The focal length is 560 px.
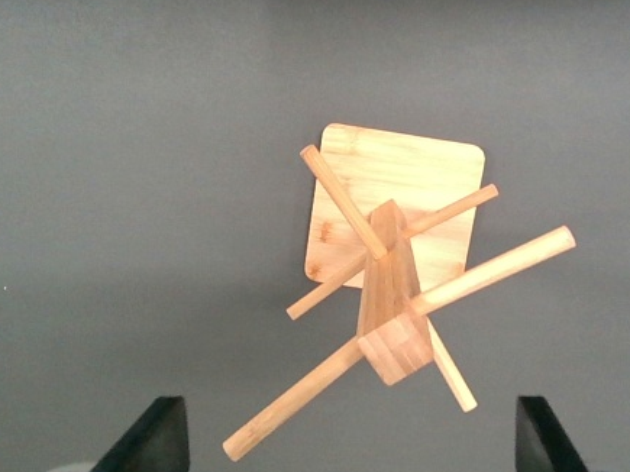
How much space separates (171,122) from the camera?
579 millimetres

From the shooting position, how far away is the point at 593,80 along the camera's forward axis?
52.2cm

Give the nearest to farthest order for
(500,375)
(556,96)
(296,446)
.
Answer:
1. (556,96)
2. (500,375)
3. (296,446)

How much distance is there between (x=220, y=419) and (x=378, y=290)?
415 millimetres

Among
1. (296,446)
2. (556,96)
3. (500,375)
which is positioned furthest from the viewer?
(296,446)

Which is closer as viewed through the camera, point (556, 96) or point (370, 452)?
point (556, 96)

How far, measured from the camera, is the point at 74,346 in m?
0.64

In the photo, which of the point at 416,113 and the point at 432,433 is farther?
the point at 432,433

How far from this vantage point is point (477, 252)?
570mm

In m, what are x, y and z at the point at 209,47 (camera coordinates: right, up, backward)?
(-0.103, 0.187, -0.561)

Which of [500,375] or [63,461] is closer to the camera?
[500,375]

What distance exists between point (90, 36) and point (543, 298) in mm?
532

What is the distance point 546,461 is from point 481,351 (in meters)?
0.50

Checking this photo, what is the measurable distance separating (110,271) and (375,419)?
325 mm

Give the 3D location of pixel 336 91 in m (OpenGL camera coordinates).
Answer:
(0.022, 0.143, -0.554)

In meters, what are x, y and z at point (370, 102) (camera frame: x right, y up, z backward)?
(0.055, 0.134, -0.552)

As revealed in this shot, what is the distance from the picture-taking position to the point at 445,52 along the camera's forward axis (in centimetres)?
53.4

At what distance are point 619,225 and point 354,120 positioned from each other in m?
0.29

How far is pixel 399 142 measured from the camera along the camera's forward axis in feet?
1.79

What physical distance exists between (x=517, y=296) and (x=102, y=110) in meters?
0.47

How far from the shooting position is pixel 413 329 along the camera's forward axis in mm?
233

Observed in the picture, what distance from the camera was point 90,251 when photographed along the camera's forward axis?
0.62m

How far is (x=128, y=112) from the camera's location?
1.911 ft
